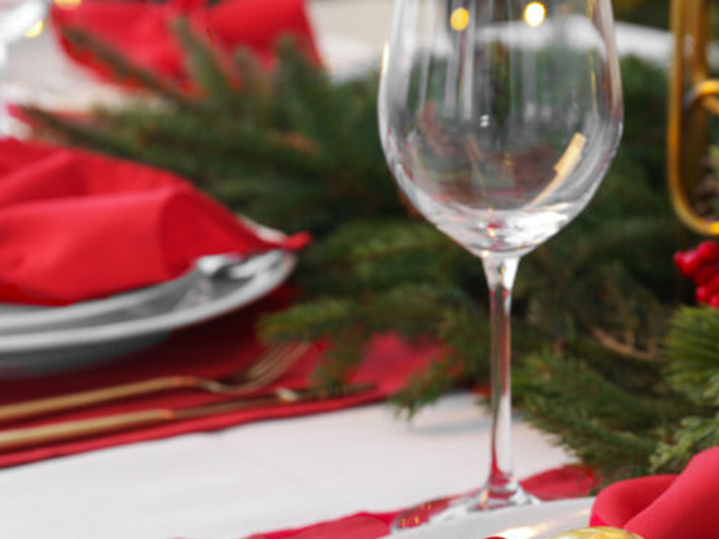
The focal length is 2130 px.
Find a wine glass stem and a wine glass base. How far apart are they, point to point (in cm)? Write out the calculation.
Wine glass stem: pixel (499, 374), depth ≈ 75.5 cm
Wine glass base: pixel (462, 507), depth ≈ 77.7 cm
Difference across the image ≈ 5.0 cm
Depth difference = 77.7 − 75.5 = 2.2 cm
Distance = √(difference across the image² + depth difference²) = √(5.0² + 2.2²) = 5.5 cm
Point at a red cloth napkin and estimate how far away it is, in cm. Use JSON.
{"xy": [188, 0], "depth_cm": 185.0}
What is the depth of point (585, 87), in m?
0.710
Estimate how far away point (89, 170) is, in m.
1.087
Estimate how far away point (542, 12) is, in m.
0.702
